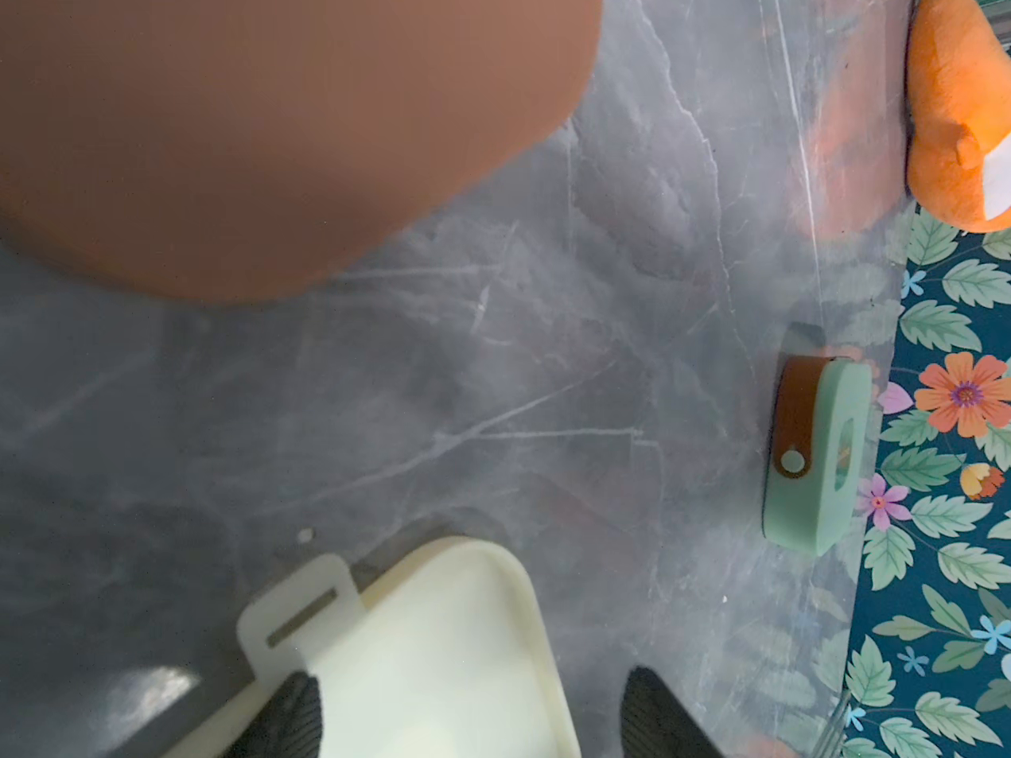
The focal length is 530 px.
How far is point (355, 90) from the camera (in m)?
0.067
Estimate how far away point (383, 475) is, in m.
0.111
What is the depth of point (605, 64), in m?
0.148
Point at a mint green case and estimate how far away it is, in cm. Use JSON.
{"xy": [810, 504], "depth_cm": 29.4}
